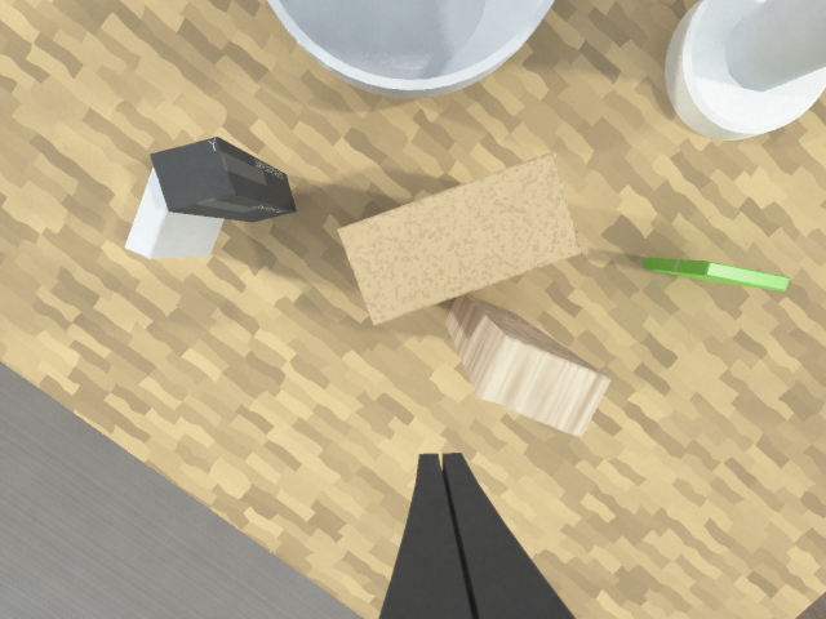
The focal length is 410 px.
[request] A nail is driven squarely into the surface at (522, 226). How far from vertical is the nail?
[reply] ~0 degrees
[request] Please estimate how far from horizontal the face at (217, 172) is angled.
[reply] ~0 degrees
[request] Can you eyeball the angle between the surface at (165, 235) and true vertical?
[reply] ~0 degrees
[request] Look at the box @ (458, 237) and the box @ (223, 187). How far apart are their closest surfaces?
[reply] ~1.9 inches
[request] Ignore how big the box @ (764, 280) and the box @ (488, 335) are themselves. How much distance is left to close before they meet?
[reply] ~3.5 inches
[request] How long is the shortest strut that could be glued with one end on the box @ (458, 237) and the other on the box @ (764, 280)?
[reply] ~3.4 inches
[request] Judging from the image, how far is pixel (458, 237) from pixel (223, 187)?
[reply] ~3.9 inches
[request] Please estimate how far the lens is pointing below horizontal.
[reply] ~81 degrees
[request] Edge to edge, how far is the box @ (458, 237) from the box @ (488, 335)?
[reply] ~0.5 inches
